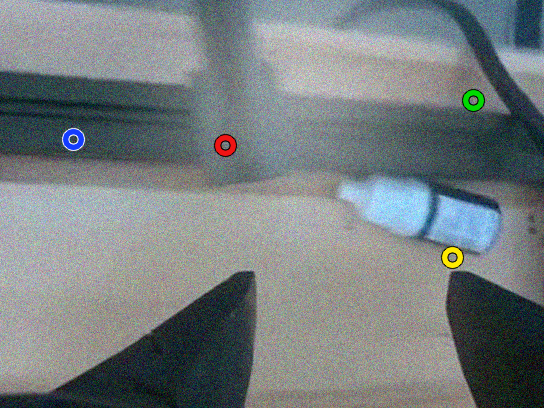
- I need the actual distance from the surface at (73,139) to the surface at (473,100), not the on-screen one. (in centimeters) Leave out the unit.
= 12.2
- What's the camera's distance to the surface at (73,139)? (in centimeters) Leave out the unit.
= 13.1
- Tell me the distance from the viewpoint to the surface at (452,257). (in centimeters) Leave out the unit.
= 15.6
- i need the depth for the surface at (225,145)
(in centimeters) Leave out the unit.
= 11.8
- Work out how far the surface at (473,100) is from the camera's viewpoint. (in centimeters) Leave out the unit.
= 15.7
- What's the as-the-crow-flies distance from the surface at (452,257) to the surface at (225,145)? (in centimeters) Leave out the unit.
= 8.5
